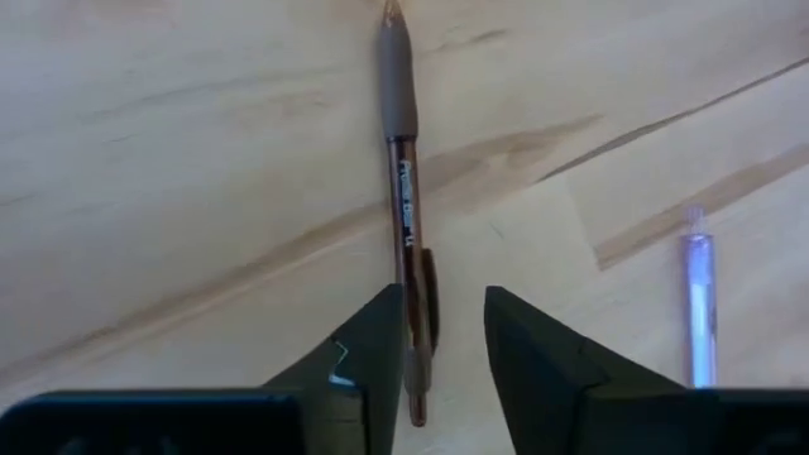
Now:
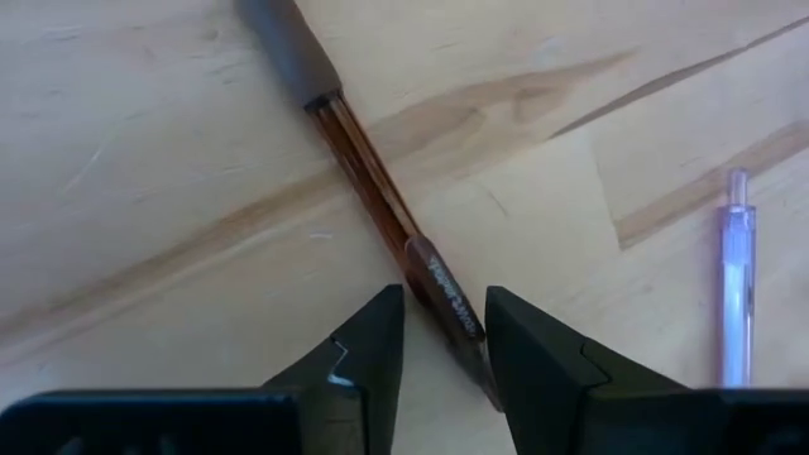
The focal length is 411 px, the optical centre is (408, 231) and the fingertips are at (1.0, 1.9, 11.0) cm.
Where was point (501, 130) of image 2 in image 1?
[500, 175]
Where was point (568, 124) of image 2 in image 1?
[552, 170]
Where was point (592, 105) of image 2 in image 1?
[571, 156]
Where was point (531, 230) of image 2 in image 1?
[524, 253]
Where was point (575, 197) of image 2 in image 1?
[559, 227]
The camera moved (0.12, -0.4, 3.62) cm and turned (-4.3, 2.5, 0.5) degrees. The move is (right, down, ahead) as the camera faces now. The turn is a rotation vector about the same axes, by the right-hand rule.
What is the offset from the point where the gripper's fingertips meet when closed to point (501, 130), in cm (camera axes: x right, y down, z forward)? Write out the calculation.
In image 1: (500, 175)
Lens distortion: small
Corrected for the turn = (500, 175) rotated by (4.3, -2.5, -0.5) degrees = (482, 143)
Shift in x = 482 - 501 = -19 px
Pixels from centre = 482 - 408 = 74 px
Depth = (focal length · move right - pixels from centre · move ahead) / shift = (411 · 0.12 - 74 · 3.62) / (-19) = (49.32 - 267.88) / (-19) = -218.56 / (-19) = 11.5 cm
Right of the camera = (x - centre x) · depth / focal length = (501 - 408) · 11.5 / 411 = 2.6 cm
Down from the camera = (y - centre y) · depth / focal length = (130 - 231) · 11.5 / 411 = -2.8 cm
Offset = (right, down, depth) - fingertips = (2.6, -2.8, 11.5) - (1.0, 1.9, 11.0) = (1.6, -4.7, 0.5) cm
Between the fingers? no
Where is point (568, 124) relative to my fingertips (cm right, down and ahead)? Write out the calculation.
In image 1: (552, 170)
Lens distortion: small
Corrected for the turn = (552, 170) rotated by (4.3, -2.5, -0.5) degrees = (533, 138)
Shift in x = 533 - 568 = -35 px
Pixels from centre = 533 - 408 = 125 px
Depth = (focal length · move right - pixels from centre · move ahead) / shift = (411 · 0.12 - 125 · 3.62) / (-35) = (49.32 - 452.5) / (-35) = -403.18 / (-35) = 11.5 cm
Right of the camera = (x - centre x) · depth / focal length = (568 - 408) · 11.5 / 411 = 4.5 cm
Down from the camera = (y - centre y) · depth / focal length = (124 - 231) · 11.5 / 411 = -3.0 cm
Offset = (right, down, depth) - fingertips = (4.5, -3.0, 11.5) - (1.0, 1.9, 11.0) = (3.5, -4.9, 0.5) cm
Between the fingers? no
